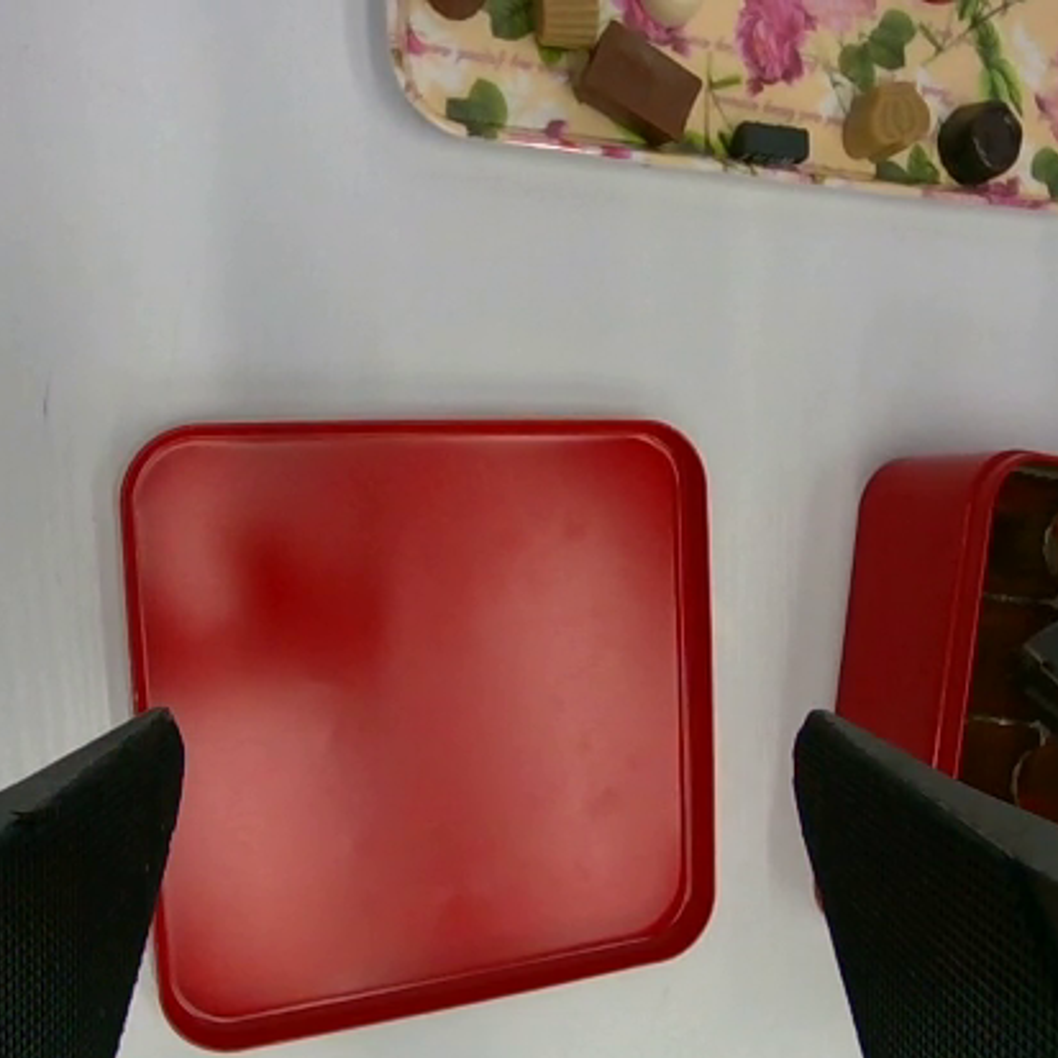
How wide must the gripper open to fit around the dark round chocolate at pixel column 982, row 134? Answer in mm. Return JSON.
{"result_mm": 29}

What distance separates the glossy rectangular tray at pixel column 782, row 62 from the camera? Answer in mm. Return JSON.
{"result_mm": 341}

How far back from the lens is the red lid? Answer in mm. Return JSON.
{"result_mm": 318}

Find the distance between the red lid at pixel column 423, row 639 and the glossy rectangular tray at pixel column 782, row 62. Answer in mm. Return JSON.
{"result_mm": 232}

